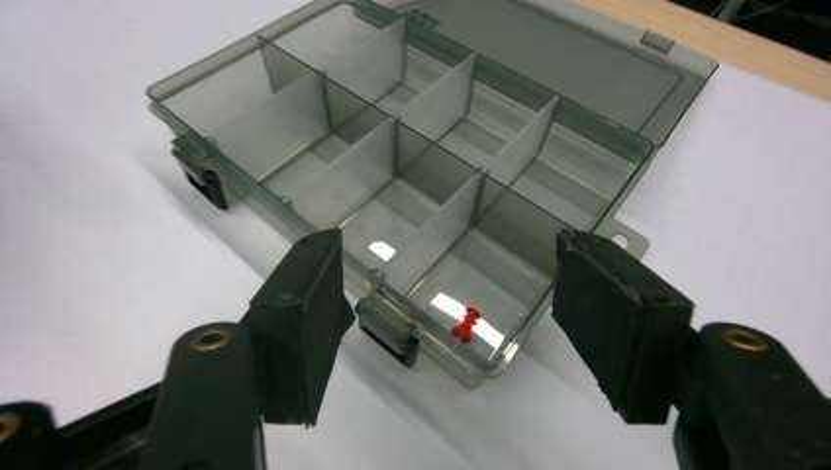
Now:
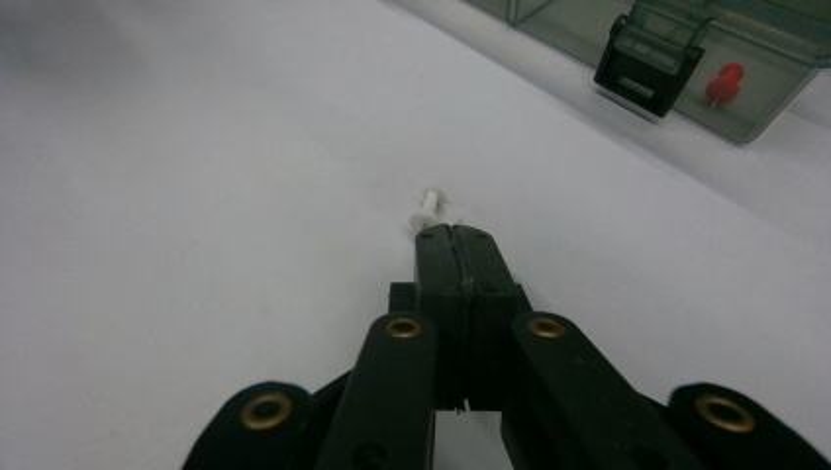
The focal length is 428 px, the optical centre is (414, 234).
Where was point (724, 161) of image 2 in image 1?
[458, 406]
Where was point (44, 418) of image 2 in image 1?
out of view
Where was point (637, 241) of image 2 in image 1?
out of view
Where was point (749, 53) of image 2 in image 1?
[445, 355]
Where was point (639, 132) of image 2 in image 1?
[395, 377]
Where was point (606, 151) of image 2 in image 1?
[364, 402]
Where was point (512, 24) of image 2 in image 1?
hidden
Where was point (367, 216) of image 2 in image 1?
out of view
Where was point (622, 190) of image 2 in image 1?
[370, 447]
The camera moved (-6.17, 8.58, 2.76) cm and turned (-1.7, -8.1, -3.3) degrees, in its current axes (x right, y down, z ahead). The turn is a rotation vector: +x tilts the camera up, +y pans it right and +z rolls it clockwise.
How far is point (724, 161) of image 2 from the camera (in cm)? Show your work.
In image 1: (458, 406)
Lens distortion: small
With the camera's turn undone = (458, 406) rotated by (1.7, 8.1, 3.3) degrees = (510, 399)
Shift in y = 399 - 161 = 238 px
Pixels from centre = 399 - 234 = 165 px
Depth = (focal length * move down - pixels from centre * move ahead) / shift = (428 * 8.58 - 165 * 2.76) / 238 = (3672.24 - 455.4) / 238 = 3216.84 / 238 = 13.5 cm
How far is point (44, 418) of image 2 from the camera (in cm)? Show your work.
In image 1: out of view, so can't triangulate
Depth: about 10.4 cm
